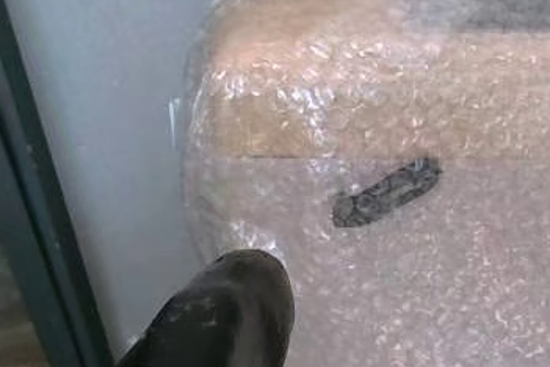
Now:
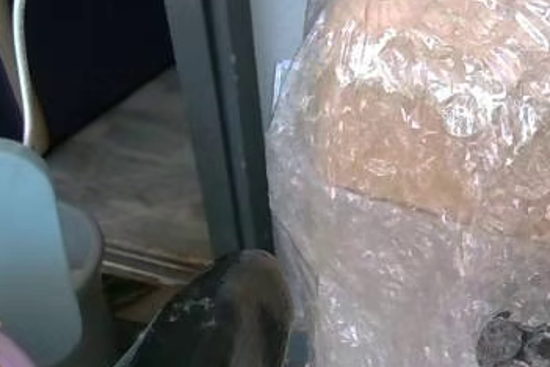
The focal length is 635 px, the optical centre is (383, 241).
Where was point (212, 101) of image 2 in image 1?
[14, 192]
